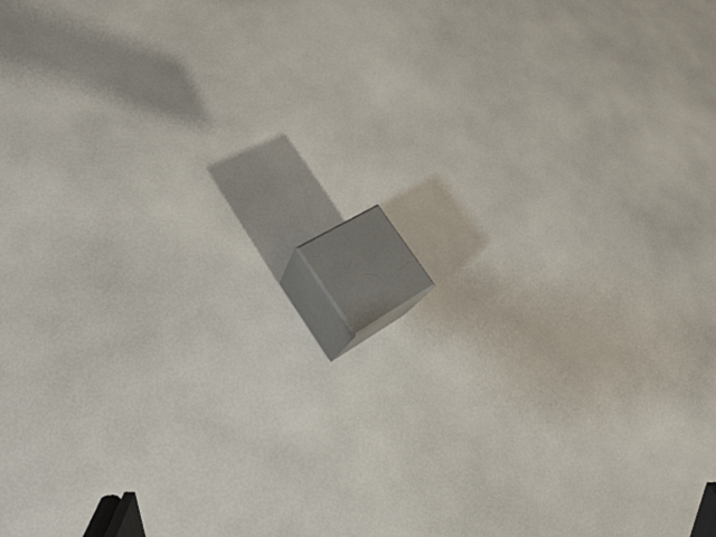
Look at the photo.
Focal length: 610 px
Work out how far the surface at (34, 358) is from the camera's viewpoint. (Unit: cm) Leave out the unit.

19.6

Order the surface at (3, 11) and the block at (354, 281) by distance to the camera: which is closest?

block at (354, 281)

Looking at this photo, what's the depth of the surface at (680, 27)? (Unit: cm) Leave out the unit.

35.1

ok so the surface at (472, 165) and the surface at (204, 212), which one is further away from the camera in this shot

surface at (472, 165)

